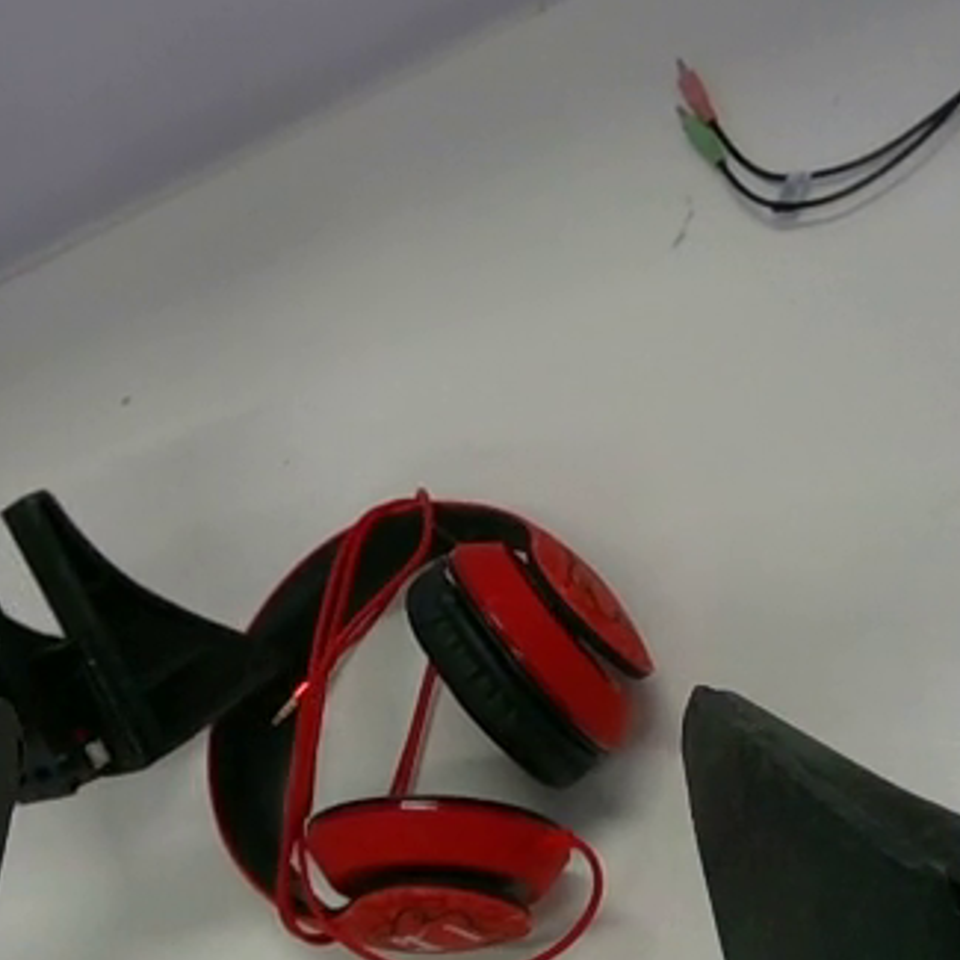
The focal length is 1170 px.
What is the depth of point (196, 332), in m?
0.676
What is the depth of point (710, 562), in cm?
42.0
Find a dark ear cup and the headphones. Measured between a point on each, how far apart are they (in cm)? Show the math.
Dark ear cup: at (485, 680), depth ~ 36.0 cm
Headphones: at (518, 624), depth ~ 35.7 cm
Difference across the image ~ 2.0 cm
Depth difference = 36.0 - 35.7 = 0.3 cm
Total distance = sqrt(difference across the image**2 + depth difference**2) = sqrt(2.0**2 + 0.3**2) = 2.0 cm
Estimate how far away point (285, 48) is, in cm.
67.8
